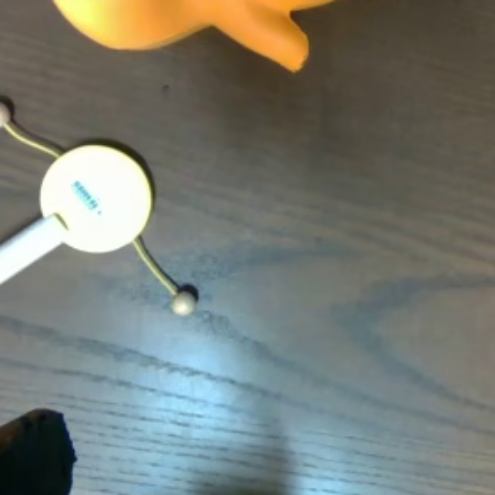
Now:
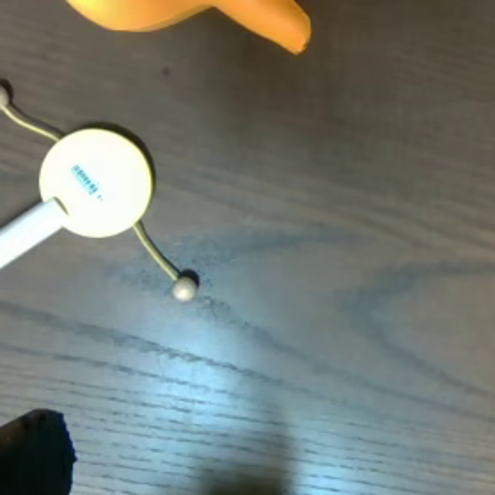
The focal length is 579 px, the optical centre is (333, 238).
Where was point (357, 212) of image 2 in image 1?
[355, 226]
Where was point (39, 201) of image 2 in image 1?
[40, 217]
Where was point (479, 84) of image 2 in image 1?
[475, 100]
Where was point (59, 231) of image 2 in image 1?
[59, 246]
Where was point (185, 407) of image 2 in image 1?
[184, 421]
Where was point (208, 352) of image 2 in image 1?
[207, 366]
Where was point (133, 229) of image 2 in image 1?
[133, 244]
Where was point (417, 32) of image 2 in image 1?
[414, 49]
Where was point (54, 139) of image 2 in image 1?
[54, 155]
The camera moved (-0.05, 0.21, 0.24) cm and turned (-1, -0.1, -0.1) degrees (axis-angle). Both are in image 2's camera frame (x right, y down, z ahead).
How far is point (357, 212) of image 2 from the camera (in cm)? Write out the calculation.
In image 1: (355, 226)
Lens distortion: small
Without the rotation = (355, 226) rotated by (1, 0.1, 0.1) degrees = (356, 216)
Shift in y = 216 - 212 = 4 px, too small to triangulate
Estimated depth ≈ 29.2 cm
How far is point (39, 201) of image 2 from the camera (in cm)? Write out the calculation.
In image 1: (40, 217)
Lens distortion: small
Without the rotation = (40, 217) rotated by (1, 0.1, 0.1) degrees = (41, 206)
Shift in y = 206 - 201 = 5 px, too small to triangulate
Estimated depth ≈ 27.3 cm
